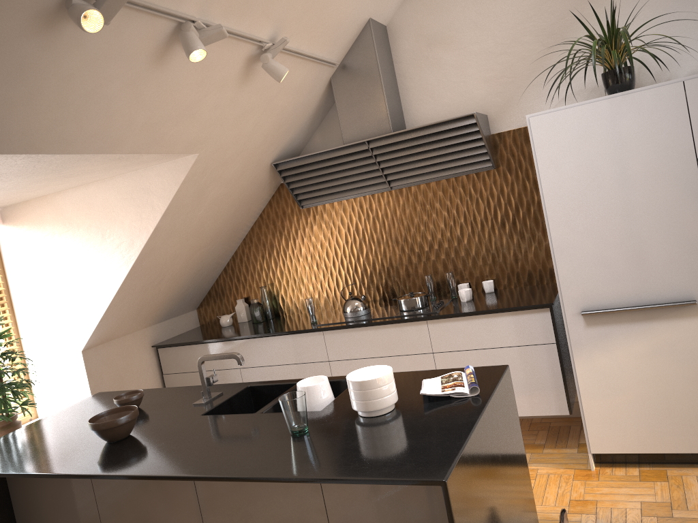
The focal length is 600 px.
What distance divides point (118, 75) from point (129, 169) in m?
1.12

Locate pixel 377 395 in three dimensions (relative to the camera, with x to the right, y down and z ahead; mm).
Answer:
(107, 591, 2227)

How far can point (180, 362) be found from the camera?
4.73m

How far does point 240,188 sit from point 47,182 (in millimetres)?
1288

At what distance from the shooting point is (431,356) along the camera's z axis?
12.6 ft

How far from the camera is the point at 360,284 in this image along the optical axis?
466 cm

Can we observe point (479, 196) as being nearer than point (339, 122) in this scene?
Yes

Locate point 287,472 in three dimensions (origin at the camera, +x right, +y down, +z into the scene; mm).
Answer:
(-195, 750, 1913)

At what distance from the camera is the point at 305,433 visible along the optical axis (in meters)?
2.22

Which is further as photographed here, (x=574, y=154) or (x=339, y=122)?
(x=339, y=122)

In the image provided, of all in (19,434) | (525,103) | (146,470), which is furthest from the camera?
(525,103)

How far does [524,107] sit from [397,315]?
1.62 m

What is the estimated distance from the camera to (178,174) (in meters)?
3.68

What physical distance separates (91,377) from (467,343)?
2.63 metres

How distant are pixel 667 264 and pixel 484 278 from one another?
1.38m

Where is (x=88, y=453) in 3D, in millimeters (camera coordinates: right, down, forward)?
(-1074, 899, 2488)

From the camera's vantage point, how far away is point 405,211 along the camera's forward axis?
14.6 feet

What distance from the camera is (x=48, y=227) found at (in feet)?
13.8

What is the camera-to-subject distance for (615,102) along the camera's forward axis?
10.1 feet

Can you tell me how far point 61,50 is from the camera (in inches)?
91.6

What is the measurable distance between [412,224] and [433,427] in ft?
8.22

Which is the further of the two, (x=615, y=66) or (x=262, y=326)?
(x=262, y=326)

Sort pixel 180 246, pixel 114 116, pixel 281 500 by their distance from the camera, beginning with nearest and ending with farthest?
pixel 281 500, pixel 114 116, pixel 180 246
